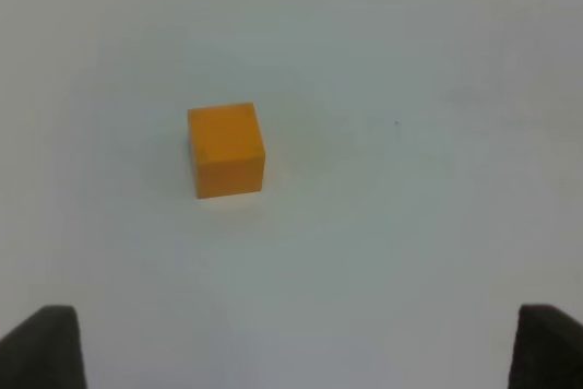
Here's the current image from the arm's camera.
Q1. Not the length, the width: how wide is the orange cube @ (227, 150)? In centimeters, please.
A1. 4.0 cm

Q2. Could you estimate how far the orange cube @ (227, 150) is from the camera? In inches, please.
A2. 14.6 in

